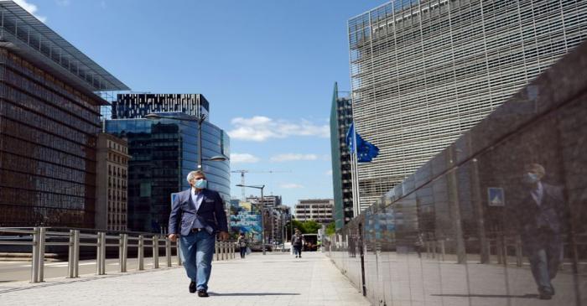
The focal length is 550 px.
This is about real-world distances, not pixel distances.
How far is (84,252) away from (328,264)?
128 ft

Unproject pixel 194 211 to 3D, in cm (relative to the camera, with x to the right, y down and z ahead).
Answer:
(-144, 85, 795)

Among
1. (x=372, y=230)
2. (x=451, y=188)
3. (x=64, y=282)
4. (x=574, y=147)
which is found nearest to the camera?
(x=574, y=147)

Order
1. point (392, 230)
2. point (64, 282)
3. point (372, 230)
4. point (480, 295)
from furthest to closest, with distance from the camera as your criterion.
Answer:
point (64, 282)
point (372, 230)
point (392, 230)
point (480, 295)

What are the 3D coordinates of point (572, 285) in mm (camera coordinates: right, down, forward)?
(704, 335, 1383)

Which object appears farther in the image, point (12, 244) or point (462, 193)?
point (12, 244)

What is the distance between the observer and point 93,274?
13.1 meters

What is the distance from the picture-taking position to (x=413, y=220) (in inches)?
155

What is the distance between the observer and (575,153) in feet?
4.27

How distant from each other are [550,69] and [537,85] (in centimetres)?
9

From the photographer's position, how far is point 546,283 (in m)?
1.54

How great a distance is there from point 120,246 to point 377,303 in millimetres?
10074

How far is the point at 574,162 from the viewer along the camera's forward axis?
131 centimetres

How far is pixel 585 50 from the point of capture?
1.20m

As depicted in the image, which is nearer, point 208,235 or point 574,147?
point 574,147

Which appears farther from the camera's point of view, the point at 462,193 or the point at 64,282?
the point at 64,282

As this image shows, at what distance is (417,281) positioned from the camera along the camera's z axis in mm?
3799

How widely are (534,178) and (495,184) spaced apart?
0.41 m

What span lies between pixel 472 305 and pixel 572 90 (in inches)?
55.1

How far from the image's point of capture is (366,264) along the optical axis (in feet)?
25.0

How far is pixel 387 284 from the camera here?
17.5 feet

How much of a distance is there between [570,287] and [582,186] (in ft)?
0.95

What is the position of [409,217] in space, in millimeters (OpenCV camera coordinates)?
(866, 482, 4086)
